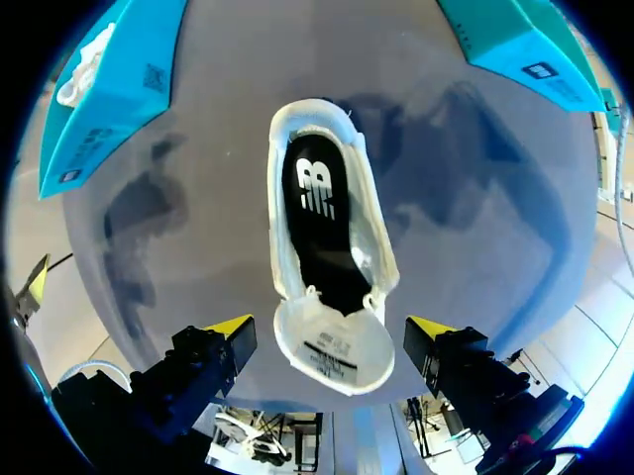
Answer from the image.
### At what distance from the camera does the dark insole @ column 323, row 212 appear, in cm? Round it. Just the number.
19

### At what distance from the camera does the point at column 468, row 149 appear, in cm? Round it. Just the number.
20

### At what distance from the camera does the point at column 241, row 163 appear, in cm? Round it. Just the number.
21

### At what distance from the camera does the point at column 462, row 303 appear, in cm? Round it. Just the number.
28

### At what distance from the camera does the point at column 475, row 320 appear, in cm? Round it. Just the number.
29

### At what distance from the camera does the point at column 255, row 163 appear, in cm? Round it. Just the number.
21

